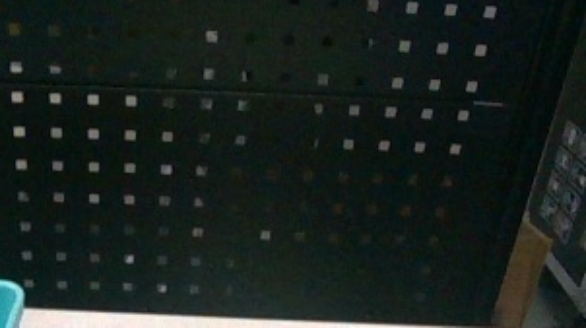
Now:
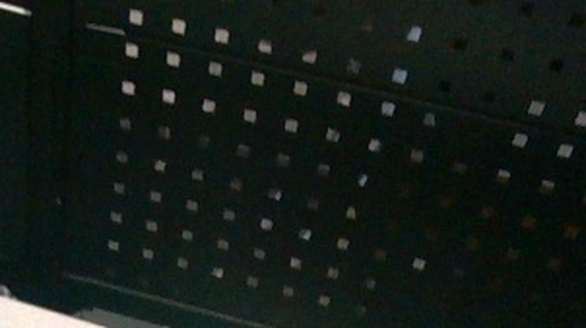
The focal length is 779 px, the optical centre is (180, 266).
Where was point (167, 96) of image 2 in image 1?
[18, 131]
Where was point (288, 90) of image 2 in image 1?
[121, 104]
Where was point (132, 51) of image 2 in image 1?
out of view
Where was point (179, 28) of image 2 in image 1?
[17, 68]
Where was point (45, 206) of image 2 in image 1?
out of view
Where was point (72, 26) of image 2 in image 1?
out of view
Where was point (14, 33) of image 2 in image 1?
out of view
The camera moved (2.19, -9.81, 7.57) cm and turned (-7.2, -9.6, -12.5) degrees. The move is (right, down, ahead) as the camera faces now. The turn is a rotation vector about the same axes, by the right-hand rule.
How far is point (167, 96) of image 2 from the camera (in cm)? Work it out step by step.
In image 1: (18, 131)
Lens distortion: small
Corrected for the turn = (18, 131) rotated by (7.2, 9.6, 12.5) degrees = (191, 13)
Shift in y = 13 − 96 = -83 px
Pixels from centre = 13 − 266 = -253 px
Depth = (focal length × move down − pixels from centre × move ahead) ÷ shift = (779 × (-9.81) − (-253) × 7.57) ÷ (-83) = (-7641.99 − (-1915.21)) ÷ (-83) = -5726.78 ÷ (-83) = 69.0 cm
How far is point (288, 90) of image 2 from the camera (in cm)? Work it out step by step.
In image 1: (121, 104)
Lens distortion: small
Corrected for the turn = (121, 104) rotated by (7.2, 9.6, 12.5) degrees = (300, 3)
Shift in y = 3 − 90 = -87 px
Pixels from centre = 3 − 266 = -263 px
Depth = (focal length × move down − pixels from centre × move ahead) ÷ shift = (779 × (-9.81) − (-263) × 7.57) ÷ (-87) = (-7641.99 − (-1990.91)) ÷ (-87) = -5651.08 ÷ (-87) = 65.0 cm
